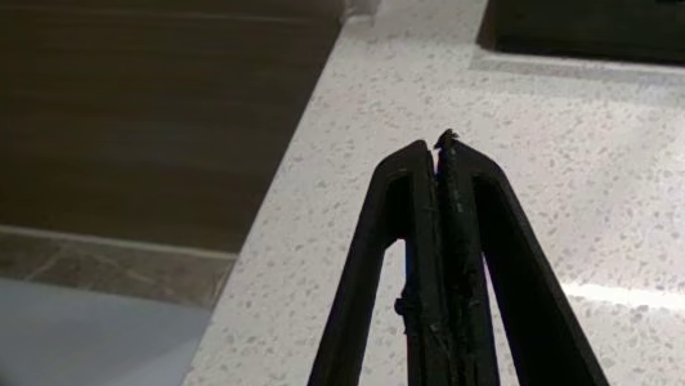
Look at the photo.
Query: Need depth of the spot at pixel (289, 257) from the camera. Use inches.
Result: Approximately 16.9 in.
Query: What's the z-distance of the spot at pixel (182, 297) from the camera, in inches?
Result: About 29.5 in.
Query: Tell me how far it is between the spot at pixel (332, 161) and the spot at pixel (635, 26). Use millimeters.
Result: About 195 mm apart.
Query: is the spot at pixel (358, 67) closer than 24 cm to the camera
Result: no
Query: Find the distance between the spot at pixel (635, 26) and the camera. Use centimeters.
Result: 49.0 cm or so.
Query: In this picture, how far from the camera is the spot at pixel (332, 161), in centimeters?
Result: Depth: 47.6 cm.
